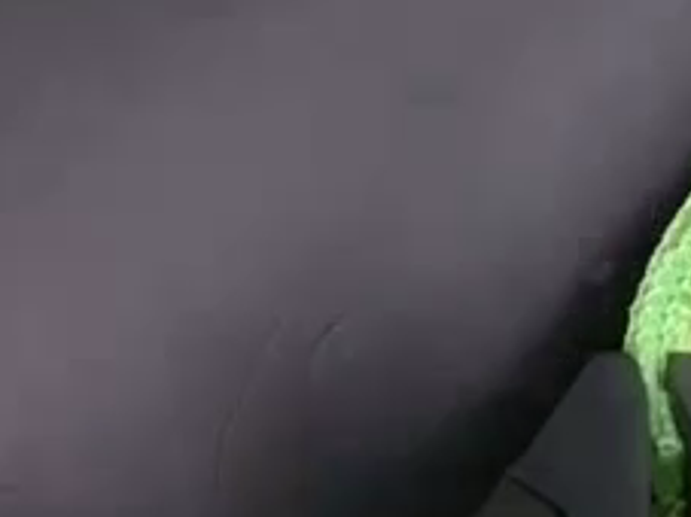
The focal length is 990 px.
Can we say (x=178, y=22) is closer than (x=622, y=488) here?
No

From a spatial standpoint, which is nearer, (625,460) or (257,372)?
(625,460)

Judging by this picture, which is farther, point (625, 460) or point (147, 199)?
point (147, 199)

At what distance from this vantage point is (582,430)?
0.082 meters

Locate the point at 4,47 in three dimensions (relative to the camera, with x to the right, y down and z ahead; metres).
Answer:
(-0.044, -0.028, 0.142)

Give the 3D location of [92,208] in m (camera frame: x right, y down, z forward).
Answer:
(-0.032, -0.007, 0.138)

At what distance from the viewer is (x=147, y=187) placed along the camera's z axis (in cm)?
13.9

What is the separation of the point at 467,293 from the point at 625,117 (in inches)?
1.41

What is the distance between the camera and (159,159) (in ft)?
0.458

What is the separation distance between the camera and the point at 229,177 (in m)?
0.139

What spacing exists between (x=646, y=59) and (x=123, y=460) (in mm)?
92

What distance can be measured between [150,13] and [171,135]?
1.8 centimetres

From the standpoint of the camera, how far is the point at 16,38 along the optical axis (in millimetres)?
142

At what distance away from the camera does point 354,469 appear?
0.438 feet

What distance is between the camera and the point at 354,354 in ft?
0.445

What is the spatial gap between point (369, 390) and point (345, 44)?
4.9 cm

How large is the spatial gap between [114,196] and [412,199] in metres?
0.039

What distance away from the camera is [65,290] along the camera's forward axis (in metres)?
0.137

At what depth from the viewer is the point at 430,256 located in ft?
0.453

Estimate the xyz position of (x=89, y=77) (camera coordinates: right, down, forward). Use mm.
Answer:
(-33, -24, 141)
